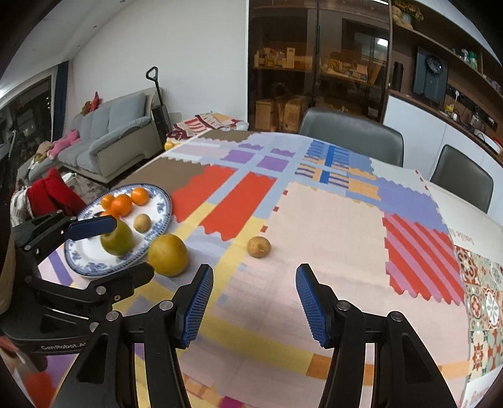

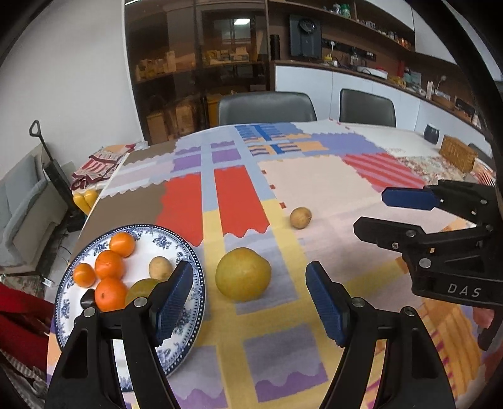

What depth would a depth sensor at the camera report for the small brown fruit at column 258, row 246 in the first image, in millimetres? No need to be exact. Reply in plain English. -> The small brown fruit at column 258, row 246 in the first image appears at a camera distance of 220 mm.
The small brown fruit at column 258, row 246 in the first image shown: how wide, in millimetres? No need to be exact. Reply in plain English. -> The true width of the small brown fruit at column 258, row 246 in the first image shown is 29 mm.
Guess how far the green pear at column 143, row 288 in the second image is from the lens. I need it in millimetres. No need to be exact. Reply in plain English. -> The green pear at column 143, row 288 in the second image is at a depth of 132 mm.
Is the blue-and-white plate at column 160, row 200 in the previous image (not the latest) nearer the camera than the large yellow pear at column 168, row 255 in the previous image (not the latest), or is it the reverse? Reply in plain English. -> In the comparison between the blue-and-white plate at column 160, row 200 in the previous image (not the latest) and the large yellow pear at column 168, row 255 in the previous image (not the latest), the closer to the camera is the large yellow pear.
